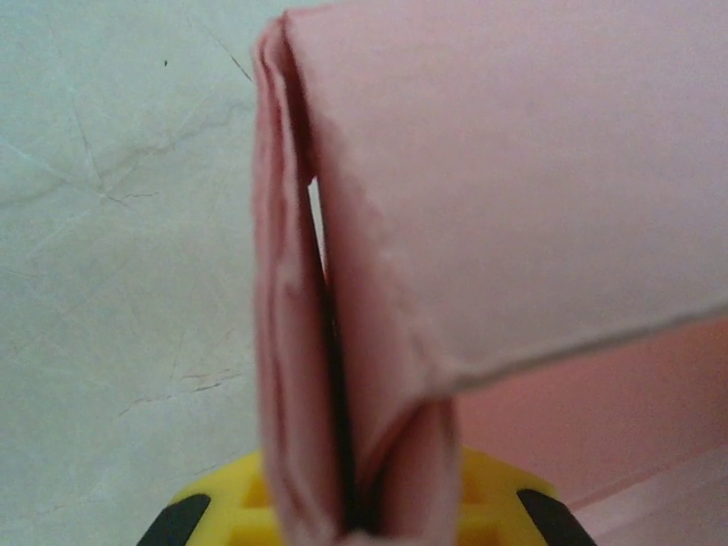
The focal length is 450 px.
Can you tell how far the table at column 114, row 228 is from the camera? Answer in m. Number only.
0.13
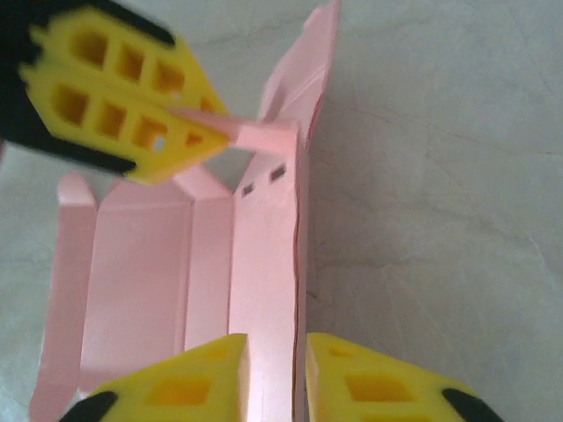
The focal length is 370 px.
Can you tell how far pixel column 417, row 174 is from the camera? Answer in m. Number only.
0.20
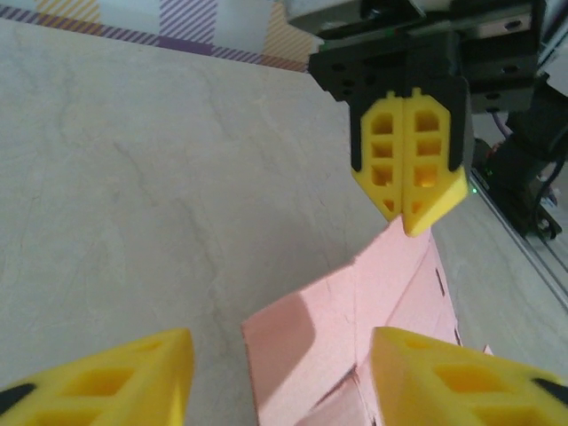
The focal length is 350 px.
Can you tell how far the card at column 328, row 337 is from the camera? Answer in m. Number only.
0.10
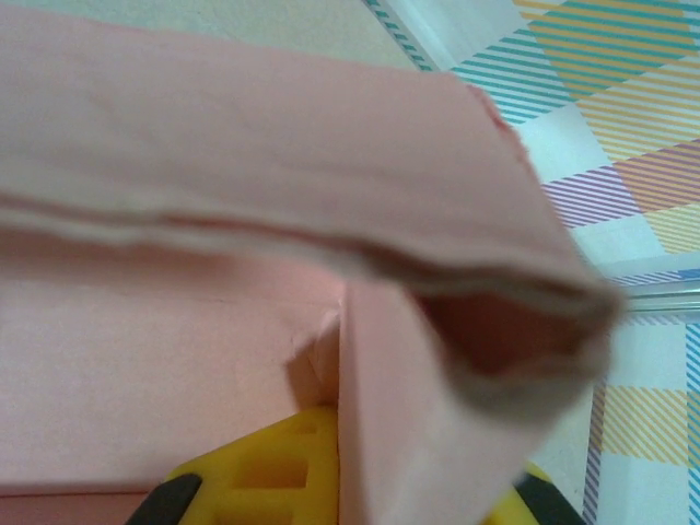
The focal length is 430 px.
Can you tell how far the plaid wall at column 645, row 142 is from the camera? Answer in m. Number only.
0.39
